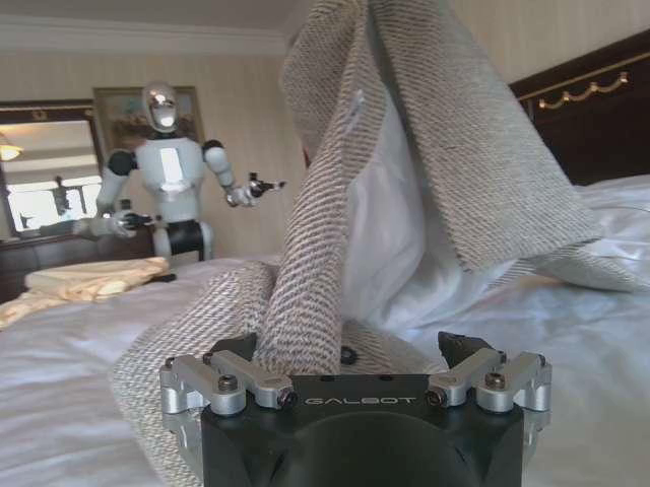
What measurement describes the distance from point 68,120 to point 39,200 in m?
0.658

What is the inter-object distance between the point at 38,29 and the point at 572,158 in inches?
146.21

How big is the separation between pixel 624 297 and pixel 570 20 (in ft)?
5.555

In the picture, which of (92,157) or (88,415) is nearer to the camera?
(88,415)

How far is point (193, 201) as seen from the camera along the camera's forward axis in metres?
1.880

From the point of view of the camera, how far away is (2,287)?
259.3cm

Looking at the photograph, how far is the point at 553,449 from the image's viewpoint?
261mm

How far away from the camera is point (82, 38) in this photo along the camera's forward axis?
313.6 centimetres

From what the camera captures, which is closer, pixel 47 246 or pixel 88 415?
pixel 88 415

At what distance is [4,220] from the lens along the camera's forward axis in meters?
2.882

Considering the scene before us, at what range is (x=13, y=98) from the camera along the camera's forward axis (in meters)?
2.941

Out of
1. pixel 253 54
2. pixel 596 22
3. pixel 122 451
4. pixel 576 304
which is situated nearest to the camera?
pixel 122 451

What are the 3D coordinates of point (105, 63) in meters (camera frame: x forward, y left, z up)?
(3.214, 1.798, 1.506)

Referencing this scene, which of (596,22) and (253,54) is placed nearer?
(596,22)

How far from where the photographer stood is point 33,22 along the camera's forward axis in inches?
117.42

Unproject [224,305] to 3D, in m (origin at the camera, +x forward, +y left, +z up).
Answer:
(0.253, 0.064, -0.036)

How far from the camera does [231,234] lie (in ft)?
12.239

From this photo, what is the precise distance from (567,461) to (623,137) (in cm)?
177.0

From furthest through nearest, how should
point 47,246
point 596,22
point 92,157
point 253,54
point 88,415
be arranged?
point 253,54 > point 92,157 > point 47,246 > point 596,22 > point 88,415

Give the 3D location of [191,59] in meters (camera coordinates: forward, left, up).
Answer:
(3.535, 1.204, 1.688)

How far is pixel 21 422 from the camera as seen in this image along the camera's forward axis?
376mm

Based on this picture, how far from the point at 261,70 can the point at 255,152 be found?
802 millimetres

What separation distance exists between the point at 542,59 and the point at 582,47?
178mm
